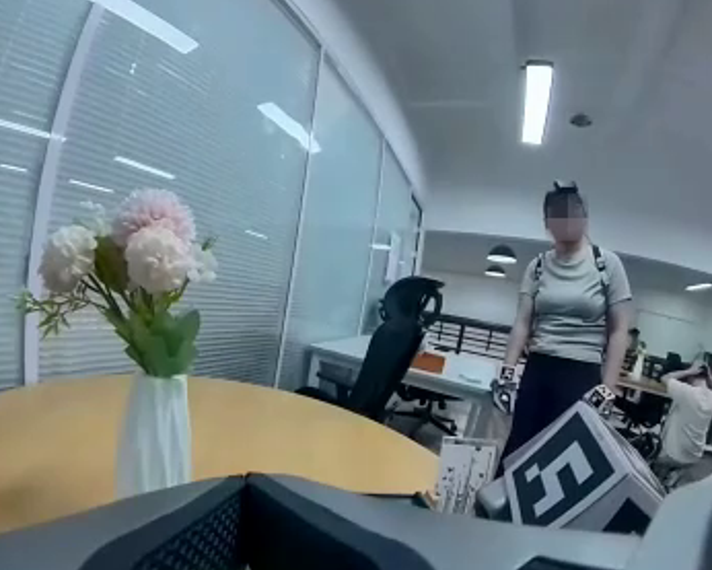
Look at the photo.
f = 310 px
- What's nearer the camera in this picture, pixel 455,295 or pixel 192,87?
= pixel 192,87
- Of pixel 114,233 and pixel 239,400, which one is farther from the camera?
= pixel 239,400
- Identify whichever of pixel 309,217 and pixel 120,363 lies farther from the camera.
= pixel 309,217
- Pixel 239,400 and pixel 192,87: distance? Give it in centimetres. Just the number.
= 100.5
